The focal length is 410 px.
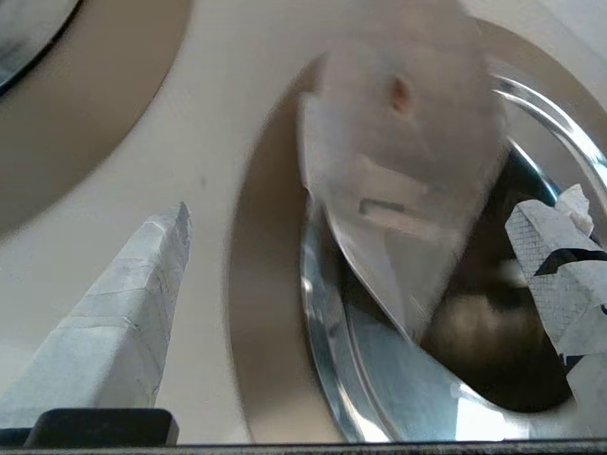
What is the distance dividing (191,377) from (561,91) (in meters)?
0.265

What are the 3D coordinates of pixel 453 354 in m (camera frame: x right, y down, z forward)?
(0.072, 0.062, 0.193)

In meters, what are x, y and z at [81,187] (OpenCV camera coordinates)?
(-0.076, -0.014, 0.142)

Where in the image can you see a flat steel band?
(402, 177)

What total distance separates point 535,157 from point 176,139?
203mm

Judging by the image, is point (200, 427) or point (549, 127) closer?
point (200, 427)

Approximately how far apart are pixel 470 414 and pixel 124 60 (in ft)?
0.681

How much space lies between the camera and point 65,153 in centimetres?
14.2

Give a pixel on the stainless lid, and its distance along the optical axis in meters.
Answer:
(397, 379), 0.170 meters

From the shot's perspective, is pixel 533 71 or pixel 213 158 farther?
pixel 533 71

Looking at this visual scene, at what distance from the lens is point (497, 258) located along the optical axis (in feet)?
0.703

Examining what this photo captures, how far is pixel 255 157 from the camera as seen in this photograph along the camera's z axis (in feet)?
0.556

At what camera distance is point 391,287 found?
16.9cm

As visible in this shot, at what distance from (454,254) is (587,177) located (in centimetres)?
13.4

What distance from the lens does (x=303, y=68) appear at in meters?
0.186

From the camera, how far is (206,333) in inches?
5.92

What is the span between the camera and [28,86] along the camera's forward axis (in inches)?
5.56

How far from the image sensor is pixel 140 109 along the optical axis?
0.155 metres
